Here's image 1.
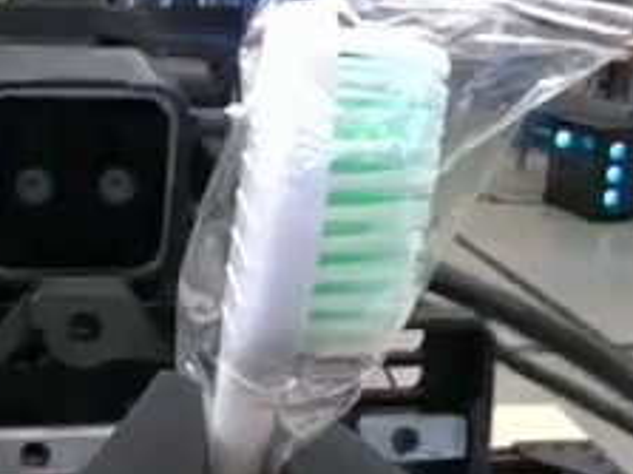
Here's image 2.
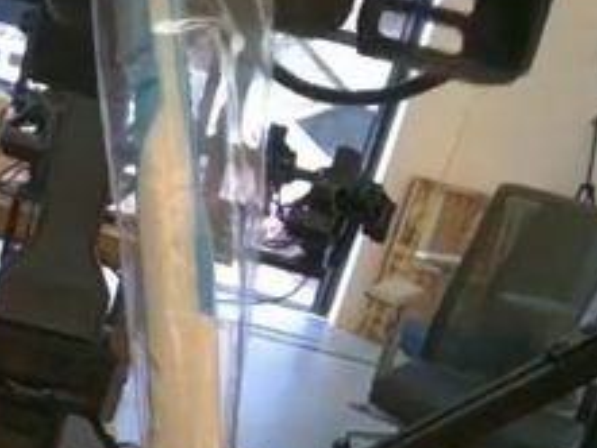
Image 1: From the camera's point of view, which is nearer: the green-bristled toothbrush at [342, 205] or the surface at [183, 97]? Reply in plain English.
The green-bristled toothbrush at [342, 205].
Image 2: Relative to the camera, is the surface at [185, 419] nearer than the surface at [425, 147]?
Yep.
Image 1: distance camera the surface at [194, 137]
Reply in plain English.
Estimated at 0.205 m.
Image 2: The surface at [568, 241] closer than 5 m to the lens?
Yep.
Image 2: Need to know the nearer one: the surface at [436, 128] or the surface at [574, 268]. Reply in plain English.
The surface at [574, 268] is in front.
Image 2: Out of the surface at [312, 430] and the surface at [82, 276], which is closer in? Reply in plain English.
The surface at [82, 276], it seems.
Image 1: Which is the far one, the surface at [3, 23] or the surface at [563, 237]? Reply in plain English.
The surface at [563, 237] is farther.
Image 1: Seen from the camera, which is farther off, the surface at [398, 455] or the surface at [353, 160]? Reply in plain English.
I'd go with the surface at [398, 455].
